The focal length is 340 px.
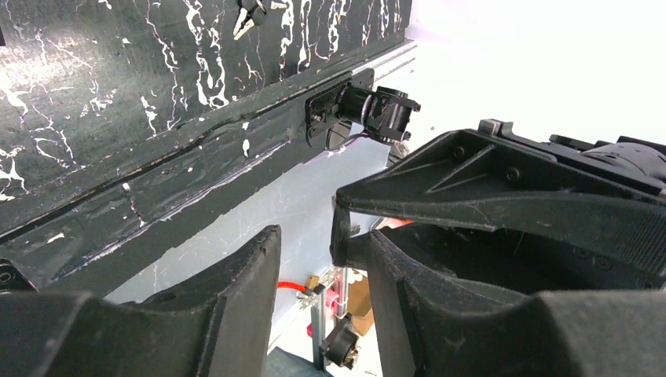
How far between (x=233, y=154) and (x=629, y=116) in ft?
2.245

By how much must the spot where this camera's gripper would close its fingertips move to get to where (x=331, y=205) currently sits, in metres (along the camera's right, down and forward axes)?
(0.014, 0.013, 0.617)

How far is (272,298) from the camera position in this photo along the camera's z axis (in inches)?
4.88

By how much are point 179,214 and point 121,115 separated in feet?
0.477

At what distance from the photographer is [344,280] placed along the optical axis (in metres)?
0.964

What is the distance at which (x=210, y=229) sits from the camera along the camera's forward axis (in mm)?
486

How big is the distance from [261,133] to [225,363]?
1.493 feet

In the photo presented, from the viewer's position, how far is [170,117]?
0.371 metres

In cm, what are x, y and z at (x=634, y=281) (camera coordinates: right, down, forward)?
(12.1, 3.5, 13.2)

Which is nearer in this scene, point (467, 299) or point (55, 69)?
point (467, 299)

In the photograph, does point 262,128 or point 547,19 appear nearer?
point 262,128

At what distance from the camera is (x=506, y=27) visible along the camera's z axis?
0.647 metres

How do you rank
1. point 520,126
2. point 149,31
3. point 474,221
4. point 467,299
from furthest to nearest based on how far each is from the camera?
1. point 520,126
2. point 149,31
3. point 474,221
4. point 467,299

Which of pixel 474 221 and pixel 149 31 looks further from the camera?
pixel 149 31

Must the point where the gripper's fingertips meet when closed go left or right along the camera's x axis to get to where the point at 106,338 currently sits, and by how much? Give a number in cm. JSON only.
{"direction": "left", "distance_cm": 2.2}

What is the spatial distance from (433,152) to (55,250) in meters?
0.365

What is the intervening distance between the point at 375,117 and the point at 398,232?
404 mm

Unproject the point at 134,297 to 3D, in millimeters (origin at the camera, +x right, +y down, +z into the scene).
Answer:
(-242, 133, 423)

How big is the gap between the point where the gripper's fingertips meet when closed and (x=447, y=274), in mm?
60

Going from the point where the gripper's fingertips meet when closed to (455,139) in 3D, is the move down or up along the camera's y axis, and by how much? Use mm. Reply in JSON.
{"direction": "up", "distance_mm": 45}

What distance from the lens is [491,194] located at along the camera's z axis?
0.137 meters

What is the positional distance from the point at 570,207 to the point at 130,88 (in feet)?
1.178

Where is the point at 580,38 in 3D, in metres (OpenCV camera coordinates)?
(0.443, -0.267, 0.585)

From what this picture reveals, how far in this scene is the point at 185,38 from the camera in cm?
34.8

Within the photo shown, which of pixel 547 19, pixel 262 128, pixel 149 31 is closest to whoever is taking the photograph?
pixel 149 31

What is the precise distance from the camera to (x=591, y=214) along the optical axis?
12.3 cm

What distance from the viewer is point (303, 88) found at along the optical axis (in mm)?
535
